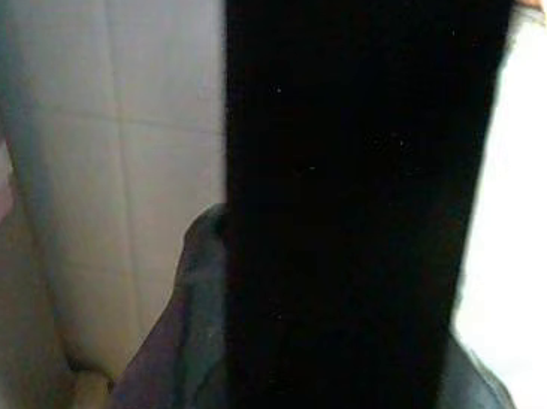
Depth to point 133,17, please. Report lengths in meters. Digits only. 0.569
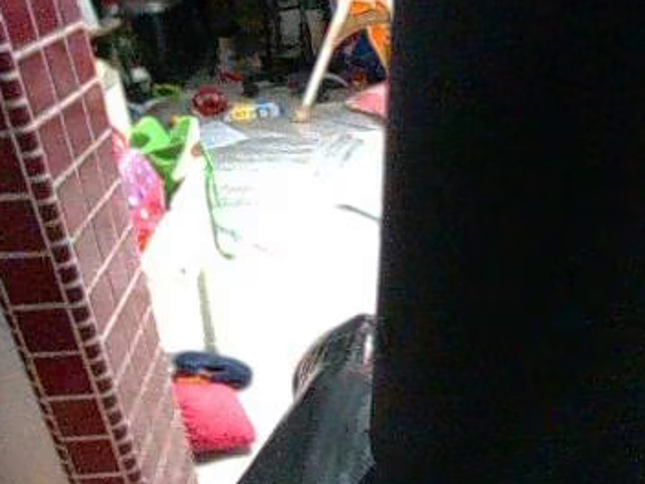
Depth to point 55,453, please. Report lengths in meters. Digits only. 0.714
